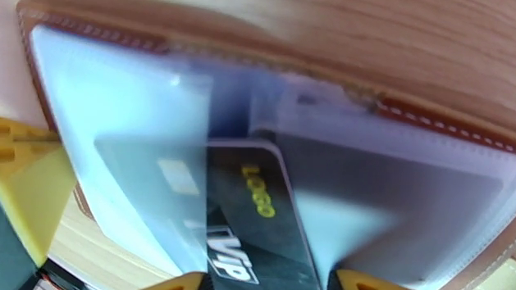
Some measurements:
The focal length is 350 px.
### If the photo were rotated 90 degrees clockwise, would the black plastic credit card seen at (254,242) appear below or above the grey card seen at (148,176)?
below

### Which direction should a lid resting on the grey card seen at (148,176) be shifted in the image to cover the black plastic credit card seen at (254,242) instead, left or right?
right

